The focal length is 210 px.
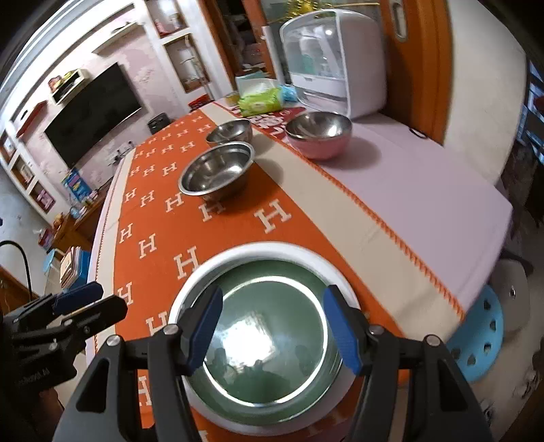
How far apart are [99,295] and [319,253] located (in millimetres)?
254

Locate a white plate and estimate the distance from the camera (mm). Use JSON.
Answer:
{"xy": [258, 252], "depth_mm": 254}

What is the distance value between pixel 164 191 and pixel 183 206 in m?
0.113

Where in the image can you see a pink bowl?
[318,134]

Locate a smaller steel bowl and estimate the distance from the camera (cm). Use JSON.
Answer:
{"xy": [230, 131], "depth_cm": 44.6}

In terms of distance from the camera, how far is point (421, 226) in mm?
234

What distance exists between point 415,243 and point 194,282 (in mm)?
291

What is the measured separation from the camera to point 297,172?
0.356m

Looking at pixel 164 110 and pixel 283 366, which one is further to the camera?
pixel 164 110

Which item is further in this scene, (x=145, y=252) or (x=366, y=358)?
(x=145, y=252)

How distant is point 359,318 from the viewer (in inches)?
3.33

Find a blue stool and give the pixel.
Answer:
[479, 337]

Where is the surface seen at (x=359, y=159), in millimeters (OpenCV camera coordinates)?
(157, -136, 341)

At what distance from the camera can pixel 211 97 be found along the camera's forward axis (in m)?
1.640

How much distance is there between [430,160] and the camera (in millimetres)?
300

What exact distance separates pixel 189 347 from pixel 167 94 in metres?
2.305

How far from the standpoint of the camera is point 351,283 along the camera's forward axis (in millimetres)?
221

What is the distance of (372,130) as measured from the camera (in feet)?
1.292

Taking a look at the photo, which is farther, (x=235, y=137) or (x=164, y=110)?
(x=164, y=110)

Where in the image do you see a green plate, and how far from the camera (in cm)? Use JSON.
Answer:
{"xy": [272, 326], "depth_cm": 20.1}

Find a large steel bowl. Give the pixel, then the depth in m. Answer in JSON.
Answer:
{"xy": [218, 172], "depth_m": 0.400}

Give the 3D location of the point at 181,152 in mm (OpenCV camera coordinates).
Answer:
(-279, -248, 556)

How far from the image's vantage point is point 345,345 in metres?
0.078
